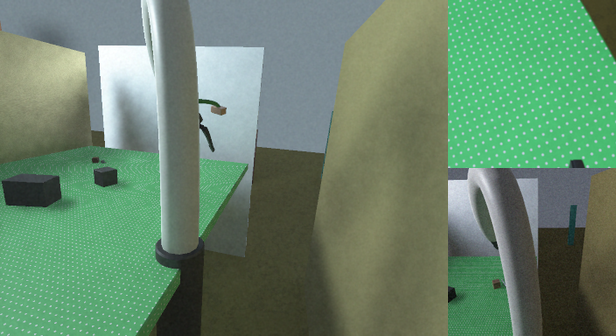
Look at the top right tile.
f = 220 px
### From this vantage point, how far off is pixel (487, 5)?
Its depth is about 26.6 cm.

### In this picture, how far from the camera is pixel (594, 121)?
Roughly 22.7 cm from the viewpoint.

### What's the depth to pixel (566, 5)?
Maybe 25.2 cm.

